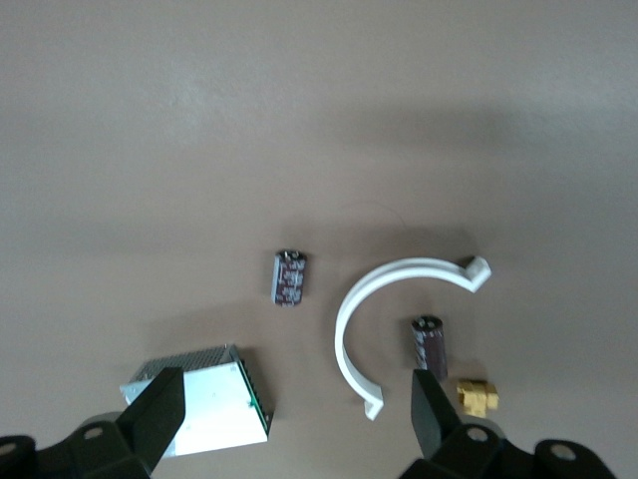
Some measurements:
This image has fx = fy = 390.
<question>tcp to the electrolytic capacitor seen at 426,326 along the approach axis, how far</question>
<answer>Looking down the gripper's axis, the fingertips are behind the electrolytic capacitor seen at 426,326 by 20.5 cm.</answer>
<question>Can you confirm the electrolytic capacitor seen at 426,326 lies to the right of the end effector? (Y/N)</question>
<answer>Y</answer>
